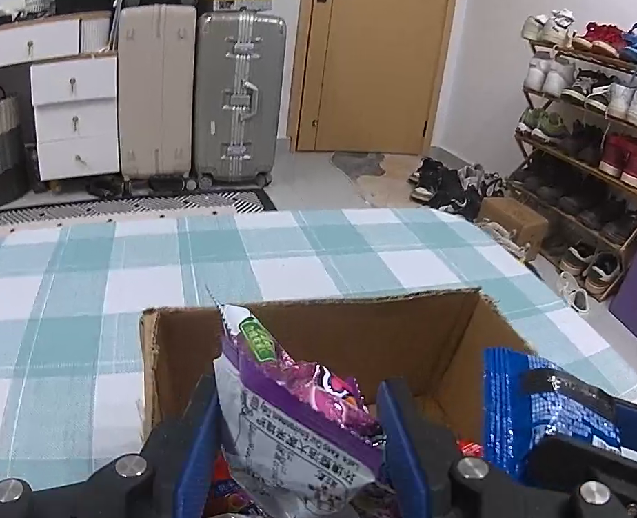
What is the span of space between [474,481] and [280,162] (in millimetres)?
2830

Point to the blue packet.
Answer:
(534,416)

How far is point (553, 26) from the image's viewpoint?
5.715 ft

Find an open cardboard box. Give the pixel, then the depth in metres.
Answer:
(314, 320), 0.287 metres

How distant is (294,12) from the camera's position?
2.48 m

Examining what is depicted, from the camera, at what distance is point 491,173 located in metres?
2.80

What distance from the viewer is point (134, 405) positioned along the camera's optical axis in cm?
34.1

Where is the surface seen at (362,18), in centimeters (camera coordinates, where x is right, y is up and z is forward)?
(32.0, 169.0, 264.2)

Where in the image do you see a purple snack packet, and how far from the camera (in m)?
[294,416], 0.105 m

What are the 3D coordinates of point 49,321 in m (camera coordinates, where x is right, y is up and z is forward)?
(-0.304, -0.069, 0.409)

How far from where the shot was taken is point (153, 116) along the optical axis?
1963 mm

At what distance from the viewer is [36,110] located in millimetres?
1700

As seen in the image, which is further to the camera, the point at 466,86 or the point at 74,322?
the point at 466,86

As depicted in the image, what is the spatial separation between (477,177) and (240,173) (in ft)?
4.78

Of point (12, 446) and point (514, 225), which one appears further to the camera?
point (514, 225)

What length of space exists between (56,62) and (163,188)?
912 mm

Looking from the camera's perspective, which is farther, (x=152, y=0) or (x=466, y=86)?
(x=466, y=86)

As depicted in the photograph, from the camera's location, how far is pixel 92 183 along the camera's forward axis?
204.6 centimetres

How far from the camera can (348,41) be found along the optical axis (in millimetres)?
2706

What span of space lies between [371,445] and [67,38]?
7.278ft
